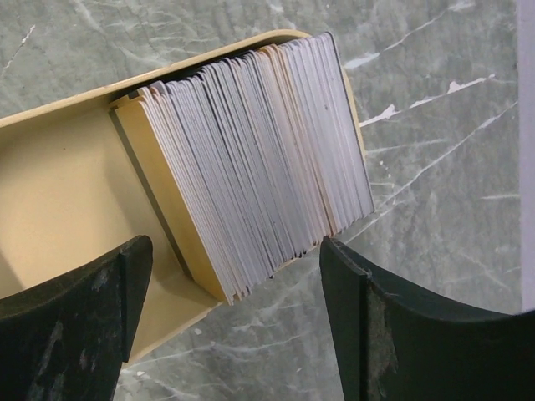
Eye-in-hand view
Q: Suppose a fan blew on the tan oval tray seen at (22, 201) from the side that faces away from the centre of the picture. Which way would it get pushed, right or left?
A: right
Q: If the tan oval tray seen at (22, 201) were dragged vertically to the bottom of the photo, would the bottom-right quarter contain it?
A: no
